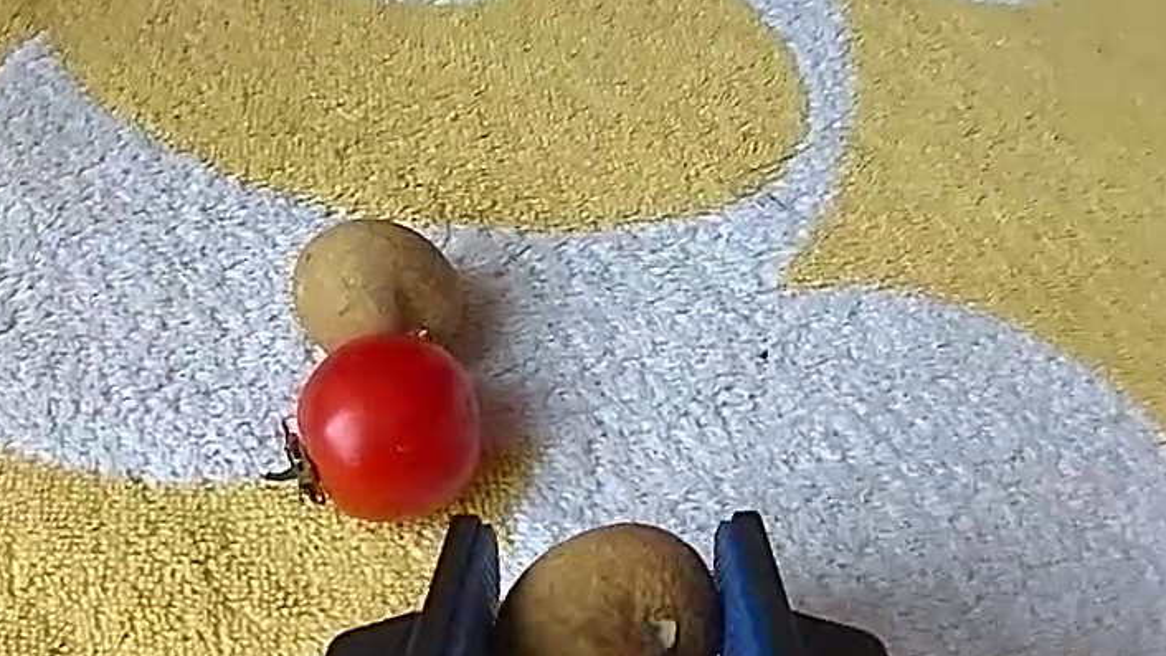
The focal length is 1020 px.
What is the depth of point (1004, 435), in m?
0.19
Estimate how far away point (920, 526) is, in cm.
17.2
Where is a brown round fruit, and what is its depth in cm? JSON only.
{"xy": [610, 622], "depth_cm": 11.0}
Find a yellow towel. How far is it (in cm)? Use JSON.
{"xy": [894, 182], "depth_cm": 23.3}
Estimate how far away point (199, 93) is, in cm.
22.0
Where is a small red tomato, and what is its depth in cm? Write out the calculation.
Location: (388, 405)
Edge pixels: (388, 334), (388, 519)
Apparent size = 519 - 334 = 185 px
Actual size ~ 2.8 cm
Distance from the camera = focal length * actual size / apparent size = 1020 * 2.8 / 185 = 15.4 cm
